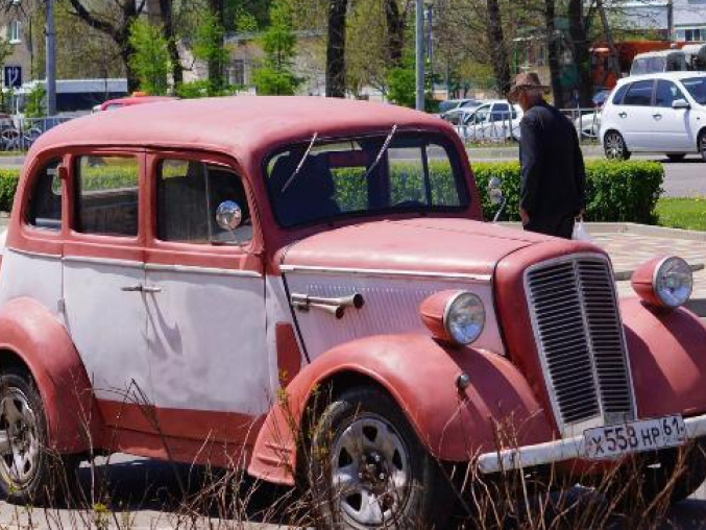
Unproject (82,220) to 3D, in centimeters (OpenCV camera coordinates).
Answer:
(-132, -22, 898)

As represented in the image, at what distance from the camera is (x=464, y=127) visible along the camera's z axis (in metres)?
49.6

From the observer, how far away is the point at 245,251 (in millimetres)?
8062

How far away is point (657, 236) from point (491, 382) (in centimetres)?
1497

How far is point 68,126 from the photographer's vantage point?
9.29m

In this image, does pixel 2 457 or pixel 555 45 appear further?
pixel 555 45

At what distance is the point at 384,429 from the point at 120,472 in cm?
286

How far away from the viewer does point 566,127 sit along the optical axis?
11772 millimetres

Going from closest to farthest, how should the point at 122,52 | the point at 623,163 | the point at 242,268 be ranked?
the point at 242,268, the point at 623,163, the point at 122,52

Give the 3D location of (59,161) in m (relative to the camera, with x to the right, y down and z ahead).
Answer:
(-1.47, -0.52, 9.17)

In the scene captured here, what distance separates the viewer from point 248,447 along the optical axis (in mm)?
7936

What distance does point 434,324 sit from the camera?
717 centimetres

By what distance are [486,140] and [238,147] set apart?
39.8 metres

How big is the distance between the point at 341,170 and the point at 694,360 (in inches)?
71.6

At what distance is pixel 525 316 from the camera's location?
287 inches

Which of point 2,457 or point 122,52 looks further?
point 122,52

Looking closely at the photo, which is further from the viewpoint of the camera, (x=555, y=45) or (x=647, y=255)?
(x=555, y=45)

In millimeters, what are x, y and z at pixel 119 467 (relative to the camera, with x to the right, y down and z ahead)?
(-1243, 1080, 9751)

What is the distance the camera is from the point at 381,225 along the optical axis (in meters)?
8.14

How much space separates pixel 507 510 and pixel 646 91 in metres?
30.9

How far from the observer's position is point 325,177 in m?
8.28

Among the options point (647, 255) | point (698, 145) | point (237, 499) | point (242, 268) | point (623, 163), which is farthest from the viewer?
point (698, 145)

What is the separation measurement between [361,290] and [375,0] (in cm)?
6464
